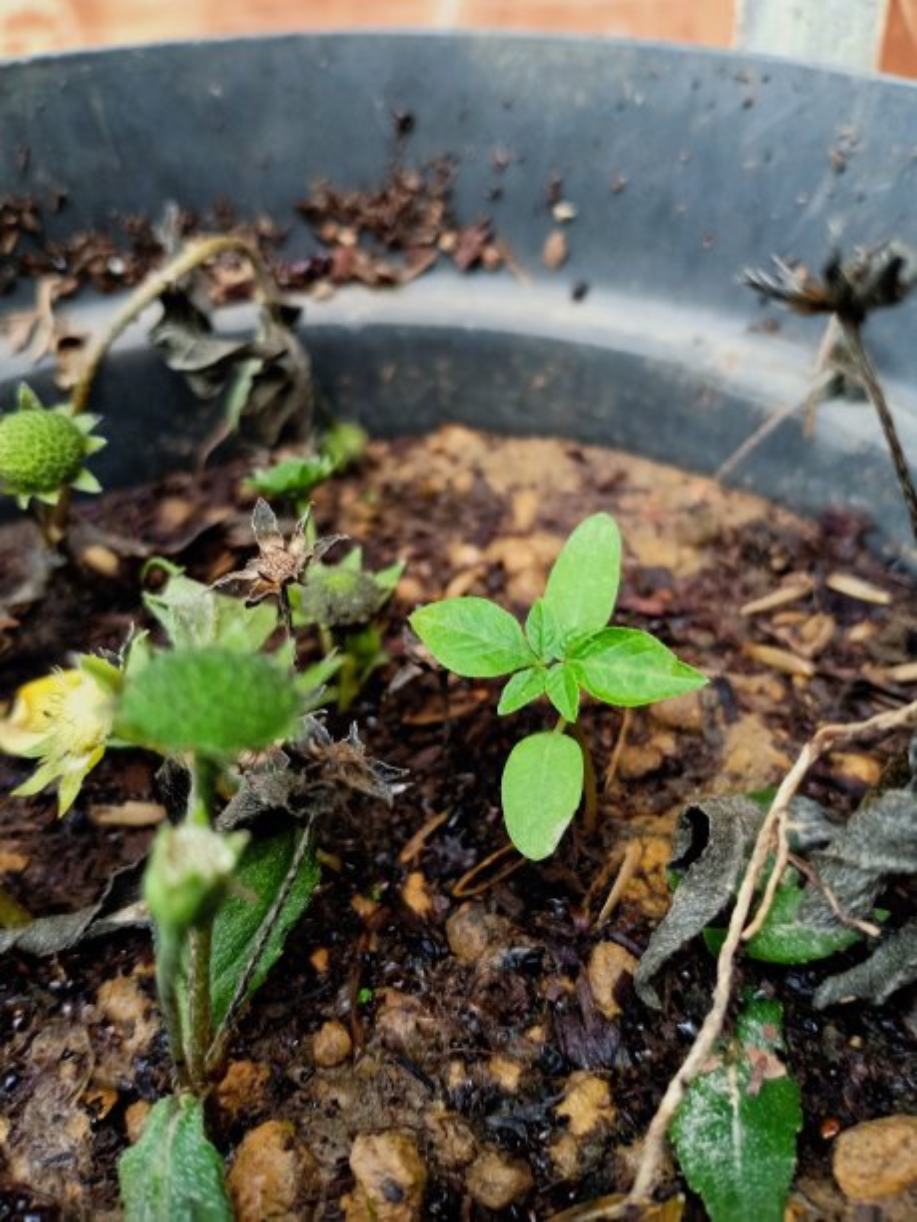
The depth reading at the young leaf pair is 21 centimeters.
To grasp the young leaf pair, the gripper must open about 5 centimeters.
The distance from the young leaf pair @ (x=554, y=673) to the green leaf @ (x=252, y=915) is 5 centimeters.
